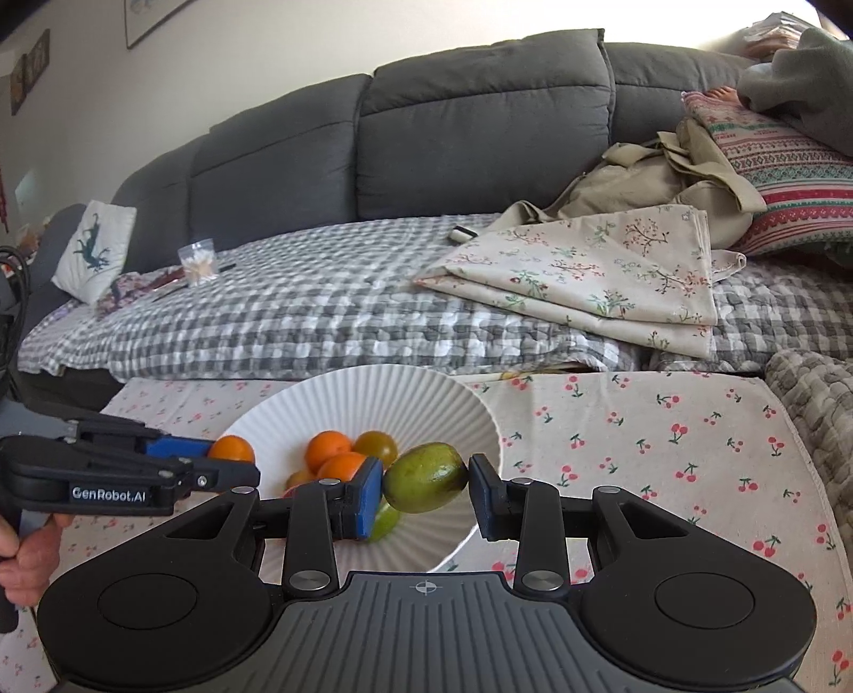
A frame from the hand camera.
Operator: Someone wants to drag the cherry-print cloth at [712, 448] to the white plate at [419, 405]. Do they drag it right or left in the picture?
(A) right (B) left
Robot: B
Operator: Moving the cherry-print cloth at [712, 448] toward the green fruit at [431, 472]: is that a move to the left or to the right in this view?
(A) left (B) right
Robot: A
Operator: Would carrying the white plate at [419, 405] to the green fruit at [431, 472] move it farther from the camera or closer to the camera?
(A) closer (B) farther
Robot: A
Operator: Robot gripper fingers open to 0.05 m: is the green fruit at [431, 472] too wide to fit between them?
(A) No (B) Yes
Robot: A
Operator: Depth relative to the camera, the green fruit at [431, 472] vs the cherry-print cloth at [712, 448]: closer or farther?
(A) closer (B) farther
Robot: A
